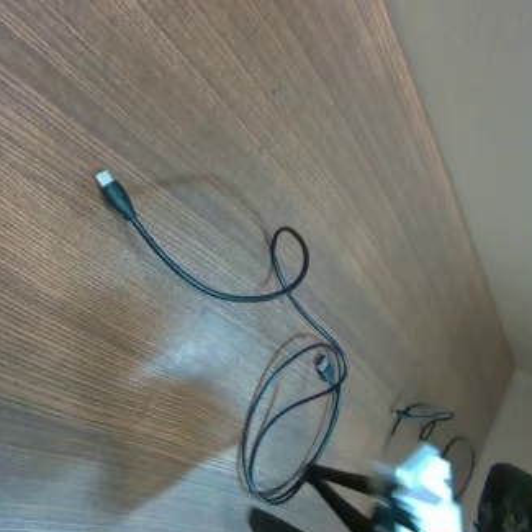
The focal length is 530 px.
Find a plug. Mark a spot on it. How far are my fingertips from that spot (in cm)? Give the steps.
Where the fingertips would meet: pixel (229, 484), depth ≈ 9.5 cm
Plug: pixel (115, 195), depth ≈ 27.9 cm
Forward = object depth − fingertip depth = 27.9 − 9.5 = 18.4 cm
Right of the fingertips ≈ -6.2 cm
Down from the fingertips ≈ -8.7 cm
Distance = √(forward² + right² + down²) = √(18.4² + (-6.2)² + (-8.7)²) = 21.3 cm
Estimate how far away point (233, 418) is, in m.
0.410
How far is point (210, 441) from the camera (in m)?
0.397
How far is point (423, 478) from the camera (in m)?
0.305
